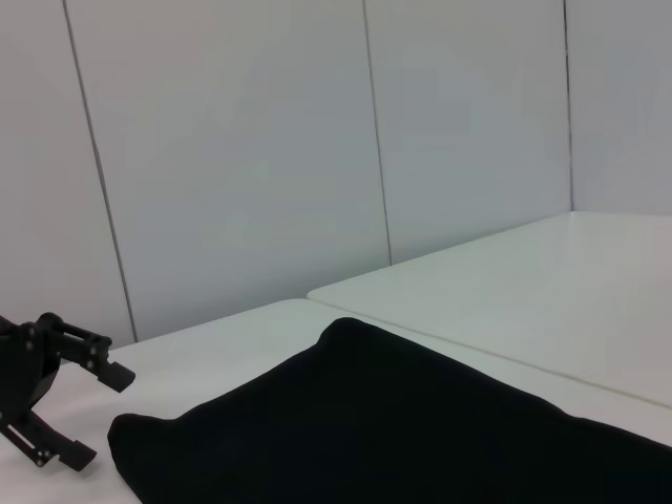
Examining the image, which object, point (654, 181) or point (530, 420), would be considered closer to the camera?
point (530, 420)

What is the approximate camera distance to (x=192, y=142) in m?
0.803

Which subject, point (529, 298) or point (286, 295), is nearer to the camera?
point (529, 298)

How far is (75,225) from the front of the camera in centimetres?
75.2

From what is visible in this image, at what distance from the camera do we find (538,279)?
78.4 cm

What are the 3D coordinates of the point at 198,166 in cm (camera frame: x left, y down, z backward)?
(18.2, -11.1, -81.1)

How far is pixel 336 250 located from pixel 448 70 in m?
0.324

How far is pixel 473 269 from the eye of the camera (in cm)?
87.6

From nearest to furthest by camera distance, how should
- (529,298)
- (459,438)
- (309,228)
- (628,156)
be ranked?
(459,438), (529,298), (309,228), (628,156)

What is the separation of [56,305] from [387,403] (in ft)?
1.512

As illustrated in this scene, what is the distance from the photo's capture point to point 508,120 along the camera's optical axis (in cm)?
104.4

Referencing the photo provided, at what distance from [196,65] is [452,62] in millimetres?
395

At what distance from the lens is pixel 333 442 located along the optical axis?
1.448 feet

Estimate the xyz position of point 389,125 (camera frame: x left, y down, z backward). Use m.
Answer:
(-0.069, -0.189, -0.937)

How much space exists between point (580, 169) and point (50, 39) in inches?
33.24

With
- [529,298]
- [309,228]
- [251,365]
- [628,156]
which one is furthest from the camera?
[628,156]

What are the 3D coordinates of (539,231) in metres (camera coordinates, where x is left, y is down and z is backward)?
(-0.325, -0.037, -1.052)

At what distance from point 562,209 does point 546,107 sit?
0.185 m

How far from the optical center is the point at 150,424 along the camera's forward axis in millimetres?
492

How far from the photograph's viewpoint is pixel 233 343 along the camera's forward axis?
69.7 cm

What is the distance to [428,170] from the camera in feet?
3.235

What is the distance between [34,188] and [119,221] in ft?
0.323
